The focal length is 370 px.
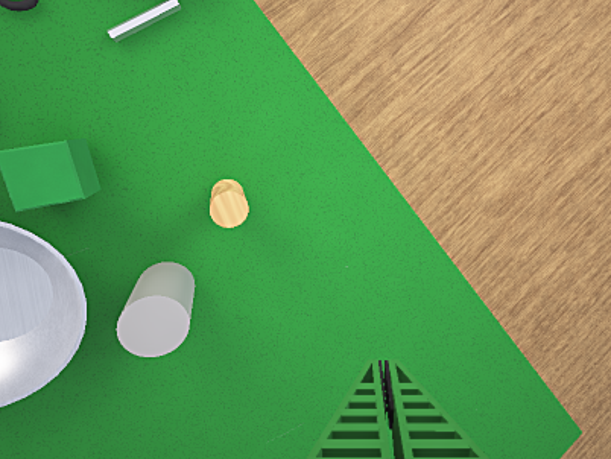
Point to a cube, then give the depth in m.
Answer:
[47, 174], 0.257 m

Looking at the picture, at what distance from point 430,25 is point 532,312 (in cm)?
113.9

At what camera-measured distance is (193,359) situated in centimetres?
36.0

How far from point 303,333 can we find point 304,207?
12.5 centimetres

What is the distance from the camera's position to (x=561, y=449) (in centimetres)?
51.7

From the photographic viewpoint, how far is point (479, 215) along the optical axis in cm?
124.8

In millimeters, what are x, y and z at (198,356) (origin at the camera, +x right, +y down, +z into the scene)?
(-92, 109, 360)

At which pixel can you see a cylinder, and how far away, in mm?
[228,204], 268 mm

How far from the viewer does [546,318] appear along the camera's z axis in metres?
1.449

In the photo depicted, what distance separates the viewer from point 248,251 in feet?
1.123

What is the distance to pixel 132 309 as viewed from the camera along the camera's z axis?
0.883ft

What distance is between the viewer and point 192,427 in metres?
0.379

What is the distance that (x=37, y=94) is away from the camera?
0.906 feet

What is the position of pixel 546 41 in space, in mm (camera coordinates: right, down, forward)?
(819, -638, 1121)
